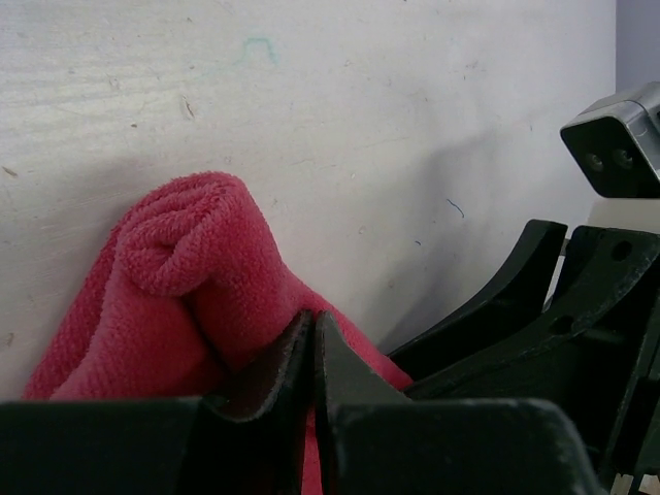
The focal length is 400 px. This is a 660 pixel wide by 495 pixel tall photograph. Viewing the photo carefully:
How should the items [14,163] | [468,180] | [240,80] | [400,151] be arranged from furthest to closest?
[468,180]
[400,151]
[240,80]
[14,163]

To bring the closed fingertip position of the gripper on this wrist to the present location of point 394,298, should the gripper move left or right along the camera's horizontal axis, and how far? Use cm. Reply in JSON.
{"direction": "right", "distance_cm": 3.8}

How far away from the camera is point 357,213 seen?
0.182 m

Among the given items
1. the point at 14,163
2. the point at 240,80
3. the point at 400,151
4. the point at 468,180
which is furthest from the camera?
the point at 468,180

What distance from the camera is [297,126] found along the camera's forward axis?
15.4cm

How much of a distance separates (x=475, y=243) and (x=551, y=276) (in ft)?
0.261

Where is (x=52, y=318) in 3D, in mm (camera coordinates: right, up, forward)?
(-73, -17, 102)

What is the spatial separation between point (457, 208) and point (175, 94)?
177 millimetres

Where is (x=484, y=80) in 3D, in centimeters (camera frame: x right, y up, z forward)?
(9.6, 11.1, 26.0)

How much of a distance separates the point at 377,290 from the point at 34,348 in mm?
136

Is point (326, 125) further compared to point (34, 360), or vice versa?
point (326, 125)

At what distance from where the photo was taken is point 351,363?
0.309 ft

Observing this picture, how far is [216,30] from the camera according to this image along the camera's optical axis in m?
0.128

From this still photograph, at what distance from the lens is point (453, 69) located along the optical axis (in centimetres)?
23.1

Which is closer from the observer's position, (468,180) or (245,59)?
(245,59)

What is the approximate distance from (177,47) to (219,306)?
0.079 metres

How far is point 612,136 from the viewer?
167mm

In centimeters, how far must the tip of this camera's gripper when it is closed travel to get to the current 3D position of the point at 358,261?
4.5

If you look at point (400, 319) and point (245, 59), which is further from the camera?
point (400, 319)

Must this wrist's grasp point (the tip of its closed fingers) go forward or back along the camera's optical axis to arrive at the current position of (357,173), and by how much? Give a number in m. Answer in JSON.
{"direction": "forward", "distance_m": 0.031}

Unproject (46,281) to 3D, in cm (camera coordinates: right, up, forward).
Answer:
(-7.4, -0.8, 10.1)

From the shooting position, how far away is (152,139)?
11.7 cm

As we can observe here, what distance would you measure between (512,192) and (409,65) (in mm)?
148

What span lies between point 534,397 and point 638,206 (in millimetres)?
98

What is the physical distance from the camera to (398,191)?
0.663ft

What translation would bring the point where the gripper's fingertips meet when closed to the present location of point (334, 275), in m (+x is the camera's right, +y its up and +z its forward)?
(0.007, 0.014, 0.026)

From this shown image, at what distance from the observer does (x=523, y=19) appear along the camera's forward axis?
0.297m
